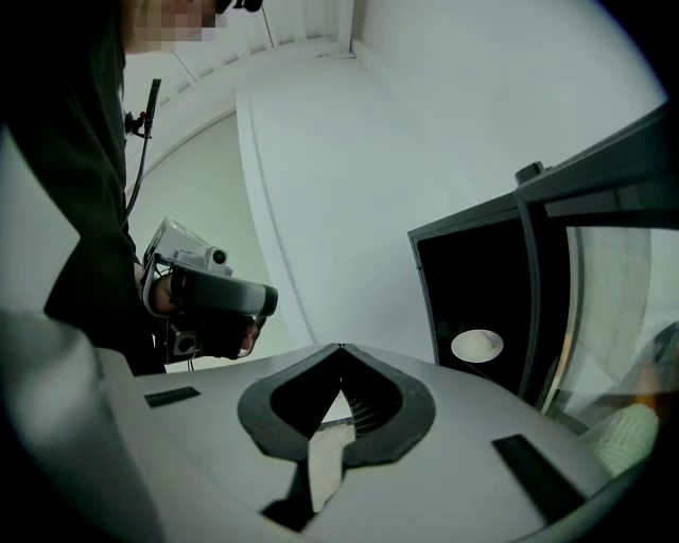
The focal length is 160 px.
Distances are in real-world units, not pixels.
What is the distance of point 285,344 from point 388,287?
0.70m

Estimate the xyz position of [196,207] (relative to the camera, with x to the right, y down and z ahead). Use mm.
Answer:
(-994, -416, 845)

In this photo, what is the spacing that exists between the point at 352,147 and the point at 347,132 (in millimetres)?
116

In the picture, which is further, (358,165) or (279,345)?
(279,345)

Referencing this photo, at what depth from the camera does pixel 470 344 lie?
0.36 metres

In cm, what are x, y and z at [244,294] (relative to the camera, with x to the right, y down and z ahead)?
(-7.7, 2.2, 11.6)

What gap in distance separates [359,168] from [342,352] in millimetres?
848

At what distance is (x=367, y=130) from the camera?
72.1 cm

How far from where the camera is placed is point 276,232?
0.74m

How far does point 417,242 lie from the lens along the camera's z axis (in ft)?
1.35

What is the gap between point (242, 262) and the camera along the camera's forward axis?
863 millimetres

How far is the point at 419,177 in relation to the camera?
729 millimetres

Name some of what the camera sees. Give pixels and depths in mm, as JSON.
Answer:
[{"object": "plate", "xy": [477, 344], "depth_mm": 338}]

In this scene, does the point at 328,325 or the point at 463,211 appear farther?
the point at 328,325

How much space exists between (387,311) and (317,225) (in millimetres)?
544

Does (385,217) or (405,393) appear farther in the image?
(385,217)

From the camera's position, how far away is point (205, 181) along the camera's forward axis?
83.8cm

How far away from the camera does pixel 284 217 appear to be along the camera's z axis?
2.427 feet
